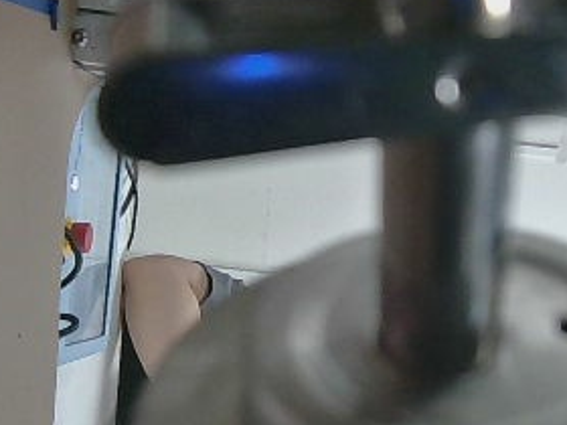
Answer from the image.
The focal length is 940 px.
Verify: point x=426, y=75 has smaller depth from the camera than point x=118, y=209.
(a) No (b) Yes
b
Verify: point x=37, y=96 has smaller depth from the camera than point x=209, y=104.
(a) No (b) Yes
a
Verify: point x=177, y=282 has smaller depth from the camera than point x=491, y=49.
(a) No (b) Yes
a
